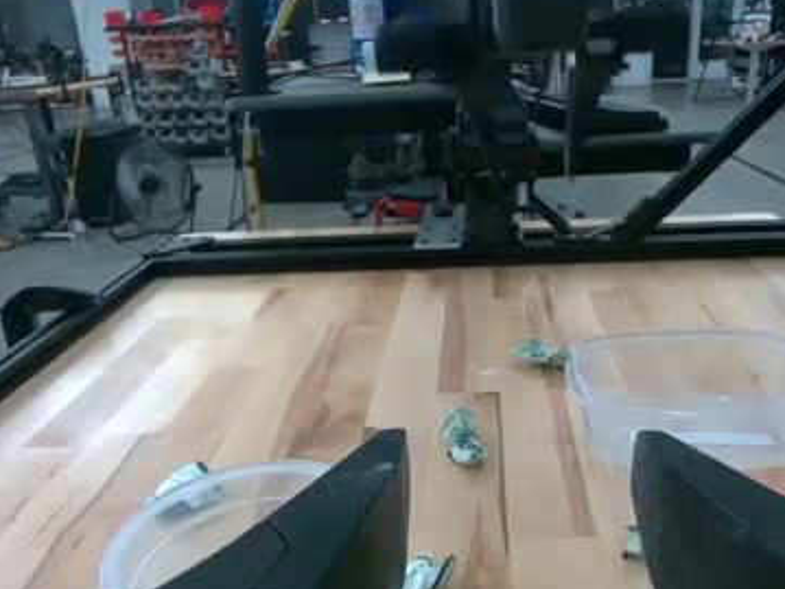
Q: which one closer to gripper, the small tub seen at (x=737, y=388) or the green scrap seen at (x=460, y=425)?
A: the green scrap
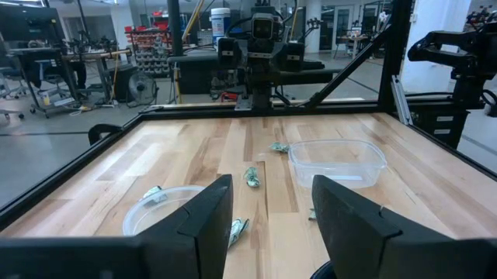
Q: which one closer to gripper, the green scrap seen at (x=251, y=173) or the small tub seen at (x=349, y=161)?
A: the green scrap
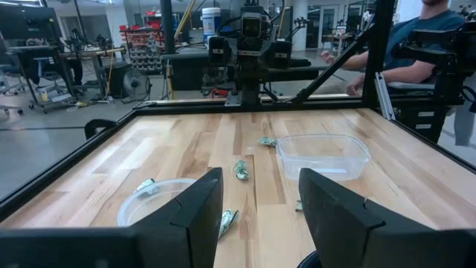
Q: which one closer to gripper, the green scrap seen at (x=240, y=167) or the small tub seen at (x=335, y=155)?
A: the green scrap
